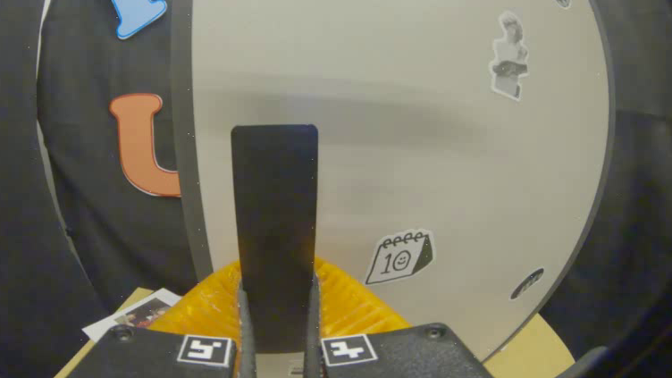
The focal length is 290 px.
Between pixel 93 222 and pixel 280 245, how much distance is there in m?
1.020

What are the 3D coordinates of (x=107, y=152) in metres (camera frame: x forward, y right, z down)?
(0.656, -0.674, -0.102)

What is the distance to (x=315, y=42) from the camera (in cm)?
14.2

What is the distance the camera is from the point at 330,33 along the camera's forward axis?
141 mm

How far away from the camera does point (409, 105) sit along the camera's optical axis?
6.45 inches

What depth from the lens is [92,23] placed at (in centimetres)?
48.6

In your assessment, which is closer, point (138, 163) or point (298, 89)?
point (298, 89)

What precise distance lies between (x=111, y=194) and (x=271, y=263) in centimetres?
89.0

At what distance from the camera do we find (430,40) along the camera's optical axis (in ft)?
0.496

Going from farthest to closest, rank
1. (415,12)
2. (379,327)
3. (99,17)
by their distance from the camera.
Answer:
1. (99,17)
2. (415,12)
3. (379,327)

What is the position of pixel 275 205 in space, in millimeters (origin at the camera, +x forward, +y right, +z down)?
(110, -23, 7)

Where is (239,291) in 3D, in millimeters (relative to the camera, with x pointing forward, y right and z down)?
(114, -39, 53)

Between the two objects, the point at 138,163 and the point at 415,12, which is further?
the point at 138,163

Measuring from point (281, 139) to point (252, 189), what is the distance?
0.080ft

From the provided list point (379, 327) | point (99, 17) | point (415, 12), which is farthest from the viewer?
point (99, 17)

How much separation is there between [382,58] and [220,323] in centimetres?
17.2

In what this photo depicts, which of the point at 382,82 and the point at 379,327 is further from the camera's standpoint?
the point at 382,82

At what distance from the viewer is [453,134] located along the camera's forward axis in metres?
0.176

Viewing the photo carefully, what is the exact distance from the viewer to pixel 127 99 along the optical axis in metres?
0.611

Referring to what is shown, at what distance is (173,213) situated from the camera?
0.751 m

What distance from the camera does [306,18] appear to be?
0.136 metres

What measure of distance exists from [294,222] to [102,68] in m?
0.887

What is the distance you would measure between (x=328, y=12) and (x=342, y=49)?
2.7 cm
